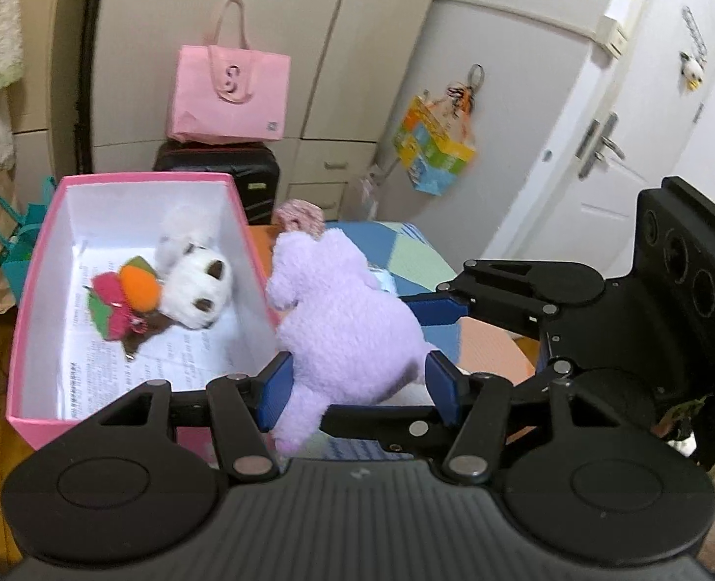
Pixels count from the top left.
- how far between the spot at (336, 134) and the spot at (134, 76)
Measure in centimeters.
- 74 centimeters
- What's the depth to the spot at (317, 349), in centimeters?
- 15 centimeters
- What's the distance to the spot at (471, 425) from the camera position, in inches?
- 3 inches
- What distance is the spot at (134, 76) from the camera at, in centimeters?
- 73 centimeters
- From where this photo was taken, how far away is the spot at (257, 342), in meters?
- 0.32 meters
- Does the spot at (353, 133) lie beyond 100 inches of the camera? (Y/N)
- N
